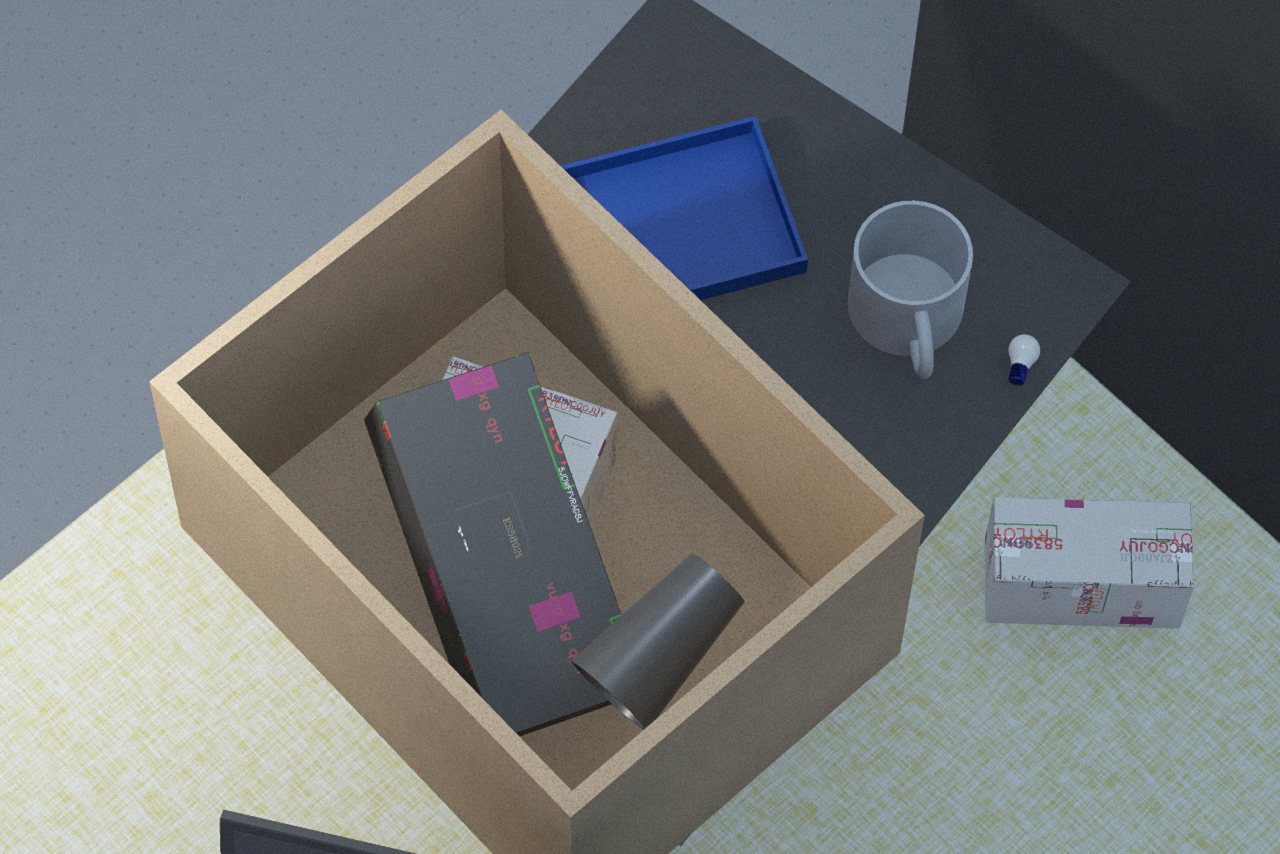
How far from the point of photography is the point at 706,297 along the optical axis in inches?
111.04

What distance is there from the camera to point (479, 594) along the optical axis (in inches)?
102.40

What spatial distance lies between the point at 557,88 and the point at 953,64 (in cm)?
47.9

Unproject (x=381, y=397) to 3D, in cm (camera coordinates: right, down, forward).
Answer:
(-18.0, -2.1, 278.1)

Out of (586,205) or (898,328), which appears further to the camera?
(898,328)

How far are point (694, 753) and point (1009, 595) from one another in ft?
0.927

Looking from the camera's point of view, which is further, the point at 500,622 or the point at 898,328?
the point at 898,328

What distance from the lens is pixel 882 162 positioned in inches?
113.13

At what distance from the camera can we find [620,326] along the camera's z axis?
2.685 meters

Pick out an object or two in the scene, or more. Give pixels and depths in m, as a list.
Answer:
- mug (910, 280): 2.826 m

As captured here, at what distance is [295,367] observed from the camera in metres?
2.658

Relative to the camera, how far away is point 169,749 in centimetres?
266.7

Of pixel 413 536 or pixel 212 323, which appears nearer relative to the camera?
pixel 413 536

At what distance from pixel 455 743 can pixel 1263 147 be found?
859mm

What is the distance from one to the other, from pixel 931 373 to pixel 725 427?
182 millimetres

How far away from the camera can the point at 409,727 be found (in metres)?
2.591

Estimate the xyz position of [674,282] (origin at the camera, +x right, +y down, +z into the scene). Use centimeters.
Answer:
(2.2, -9.3, 257.8)

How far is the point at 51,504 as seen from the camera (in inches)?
135.97
